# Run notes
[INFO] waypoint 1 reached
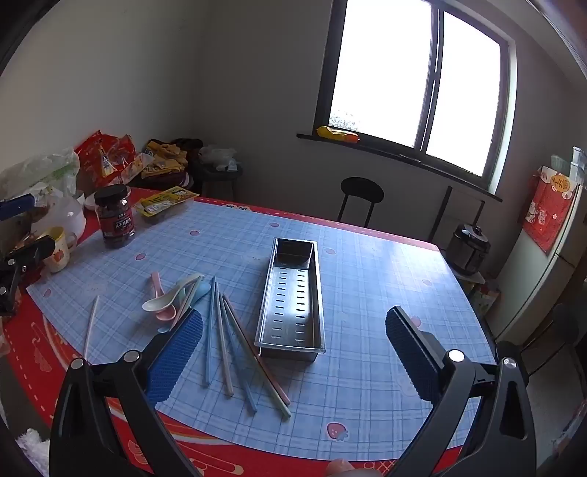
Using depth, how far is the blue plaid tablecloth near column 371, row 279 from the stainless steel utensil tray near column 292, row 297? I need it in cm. about 19.7 cm
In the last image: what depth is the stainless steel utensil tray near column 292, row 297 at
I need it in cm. about 41.6 cm
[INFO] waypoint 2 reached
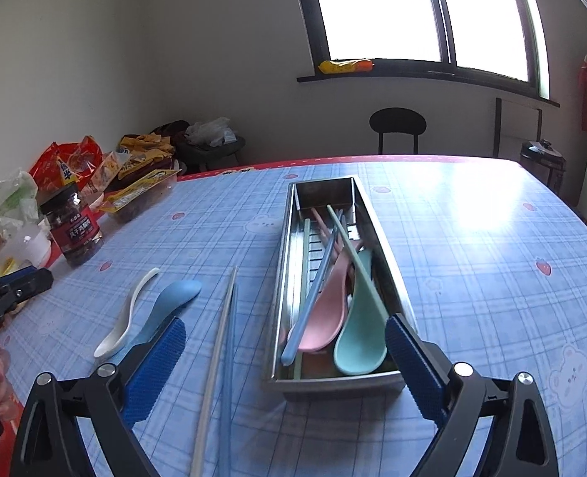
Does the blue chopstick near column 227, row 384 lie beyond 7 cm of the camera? yes
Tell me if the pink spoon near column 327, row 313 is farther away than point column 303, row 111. no
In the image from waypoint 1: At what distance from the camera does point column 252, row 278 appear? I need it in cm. about 44.8 cm
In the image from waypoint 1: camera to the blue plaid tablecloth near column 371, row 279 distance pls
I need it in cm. about 49.3 cm
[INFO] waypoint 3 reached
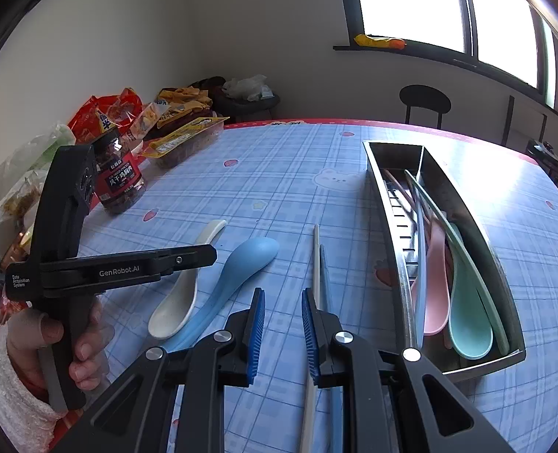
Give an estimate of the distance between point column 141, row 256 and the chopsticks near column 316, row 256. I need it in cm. about 14.0 cm
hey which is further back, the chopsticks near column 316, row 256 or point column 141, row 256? the chopsticks near column 316, row 256
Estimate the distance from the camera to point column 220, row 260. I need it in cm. about 21.6 cm
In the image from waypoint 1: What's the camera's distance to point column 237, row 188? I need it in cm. about 145.3 cm
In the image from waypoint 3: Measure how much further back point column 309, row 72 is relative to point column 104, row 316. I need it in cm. about 78.4 cm
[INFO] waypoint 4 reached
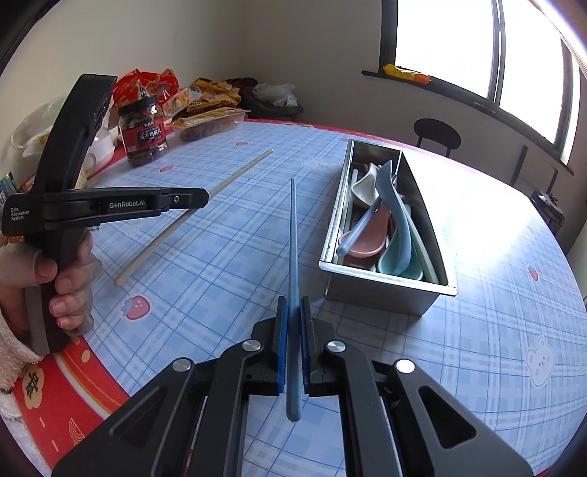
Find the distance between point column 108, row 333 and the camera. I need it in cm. about 12.8 cm
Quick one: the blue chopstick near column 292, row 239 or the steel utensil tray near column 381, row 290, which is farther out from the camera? the blue chopstick
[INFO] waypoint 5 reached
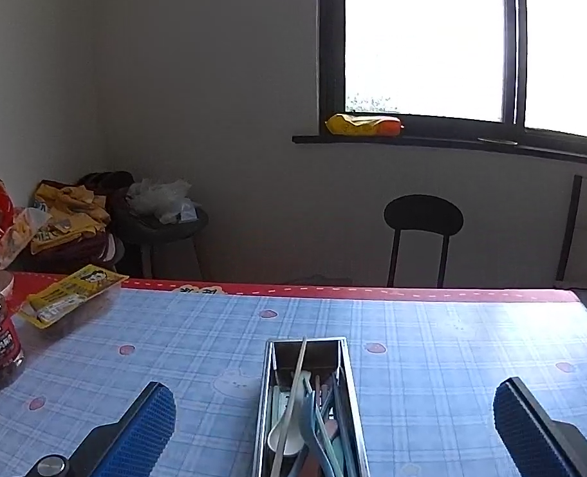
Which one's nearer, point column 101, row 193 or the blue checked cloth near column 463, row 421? the blue checked cloth near column 463, row 421
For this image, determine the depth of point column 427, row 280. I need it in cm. about 137.2 cm
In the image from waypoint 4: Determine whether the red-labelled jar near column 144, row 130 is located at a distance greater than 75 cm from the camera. no
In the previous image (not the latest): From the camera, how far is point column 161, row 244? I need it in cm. about 20.5 cm
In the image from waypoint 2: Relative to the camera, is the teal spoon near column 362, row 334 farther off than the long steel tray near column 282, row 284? no
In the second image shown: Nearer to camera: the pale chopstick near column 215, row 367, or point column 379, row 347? point column 379, row 347
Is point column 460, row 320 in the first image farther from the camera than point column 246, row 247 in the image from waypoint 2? yes
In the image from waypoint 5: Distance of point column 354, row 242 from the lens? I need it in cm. about 139.5 cm
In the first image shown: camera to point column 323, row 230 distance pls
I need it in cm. about 66.2 cm
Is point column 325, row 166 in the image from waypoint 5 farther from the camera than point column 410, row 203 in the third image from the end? yes
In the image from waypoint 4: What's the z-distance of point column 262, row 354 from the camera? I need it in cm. about 7.5 cm
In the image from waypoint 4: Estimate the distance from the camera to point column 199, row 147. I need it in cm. about 42.3 cm
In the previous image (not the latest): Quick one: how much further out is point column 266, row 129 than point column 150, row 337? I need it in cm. about 37.6 cm
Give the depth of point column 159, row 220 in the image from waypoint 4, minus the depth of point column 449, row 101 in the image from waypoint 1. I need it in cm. -79.7 cm
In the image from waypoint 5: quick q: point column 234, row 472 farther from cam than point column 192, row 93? no
